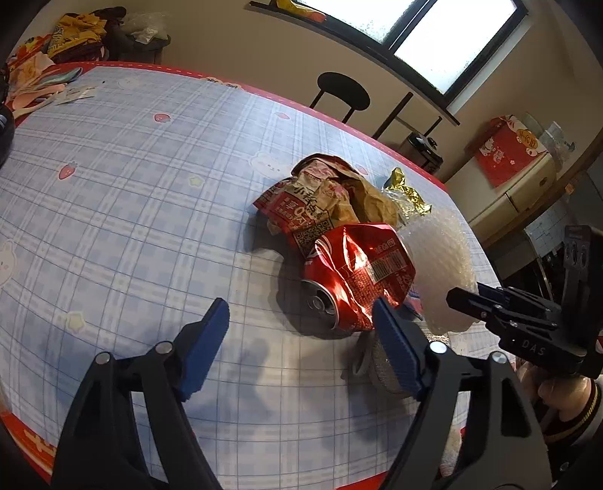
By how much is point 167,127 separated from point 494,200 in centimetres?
183.4

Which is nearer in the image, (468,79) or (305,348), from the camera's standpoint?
(305,348)

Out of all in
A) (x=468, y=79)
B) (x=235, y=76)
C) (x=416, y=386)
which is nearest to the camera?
(x=416, y=386)

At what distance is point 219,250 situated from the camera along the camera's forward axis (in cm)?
20.4

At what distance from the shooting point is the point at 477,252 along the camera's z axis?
1.563ft

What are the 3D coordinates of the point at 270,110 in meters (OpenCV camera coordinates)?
(-0.058, -0.251, 0.382)

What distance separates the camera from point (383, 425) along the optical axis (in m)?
0.174

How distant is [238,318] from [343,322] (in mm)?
85

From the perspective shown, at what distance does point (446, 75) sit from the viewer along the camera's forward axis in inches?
42.30

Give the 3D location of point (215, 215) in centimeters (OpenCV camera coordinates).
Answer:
(-8.6, -3.0, 22.0)

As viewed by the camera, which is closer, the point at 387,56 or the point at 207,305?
the point at 207,305

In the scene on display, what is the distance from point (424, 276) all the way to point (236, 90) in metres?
0.458

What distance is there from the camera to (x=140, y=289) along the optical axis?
152 mm

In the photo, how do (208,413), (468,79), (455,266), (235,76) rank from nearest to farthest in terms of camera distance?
(208,413) → (455,266) → (235,76) → (468,79)

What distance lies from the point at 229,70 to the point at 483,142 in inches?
72.47

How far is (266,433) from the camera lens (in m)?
0.136

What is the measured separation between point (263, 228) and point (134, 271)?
134 millimetres

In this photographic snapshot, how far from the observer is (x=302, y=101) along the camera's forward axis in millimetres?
1124

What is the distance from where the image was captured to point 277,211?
195 millimetres

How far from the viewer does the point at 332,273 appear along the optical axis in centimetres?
18.0

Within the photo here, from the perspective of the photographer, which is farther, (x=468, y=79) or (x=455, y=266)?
(x=468, y=79)

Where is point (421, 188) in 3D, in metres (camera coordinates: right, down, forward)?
(0.299, -0.139, 0.511)

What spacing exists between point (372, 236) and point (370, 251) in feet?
0.044
